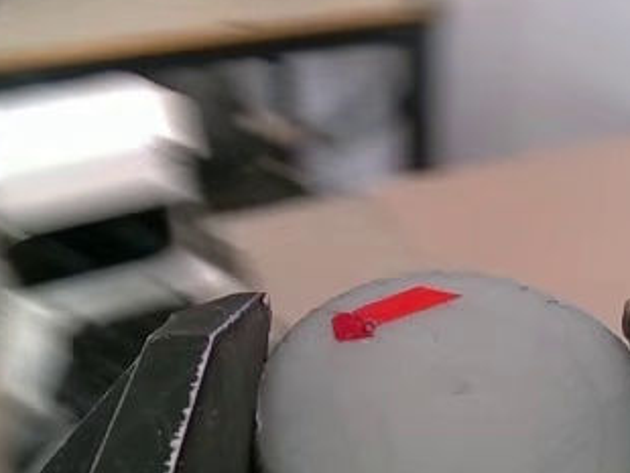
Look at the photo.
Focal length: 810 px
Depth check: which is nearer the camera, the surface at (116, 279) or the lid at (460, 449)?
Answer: lid at (460, 449)
